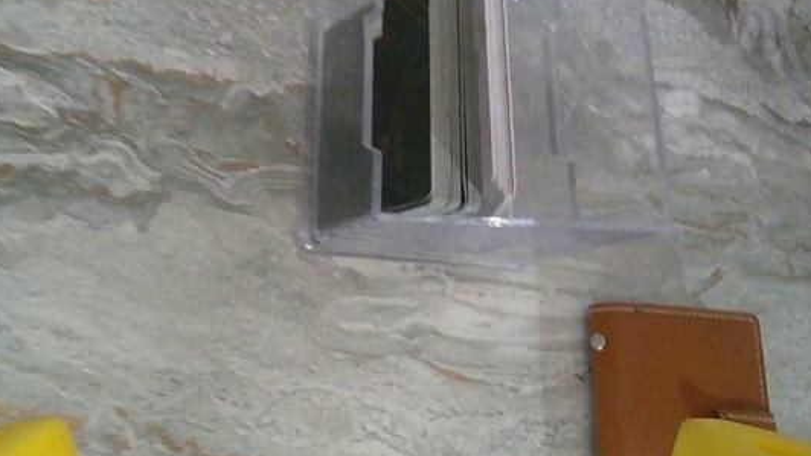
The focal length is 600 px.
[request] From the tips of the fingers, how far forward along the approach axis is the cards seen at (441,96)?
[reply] about 12.9 centimeters
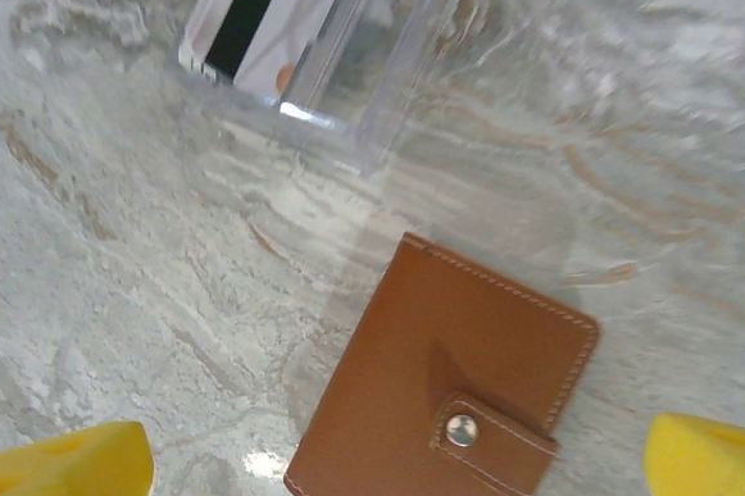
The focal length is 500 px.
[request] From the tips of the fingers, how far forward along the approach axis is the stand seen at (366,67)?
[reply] about 16.1 centimeters
